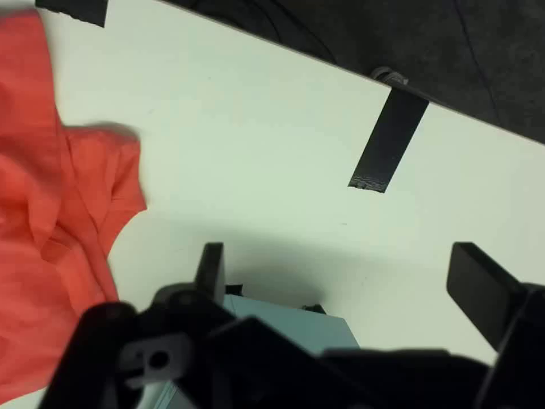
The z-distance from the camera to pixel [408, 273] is 568 mm.
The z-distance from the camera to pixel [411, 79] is 1250 mm.
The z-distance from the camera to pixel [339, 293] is 552 mm.
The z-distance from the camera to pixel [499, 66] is 1305 mm.
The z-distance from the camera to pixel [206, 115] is 383 mm.
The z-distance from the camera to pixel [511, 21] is 1242 mm.
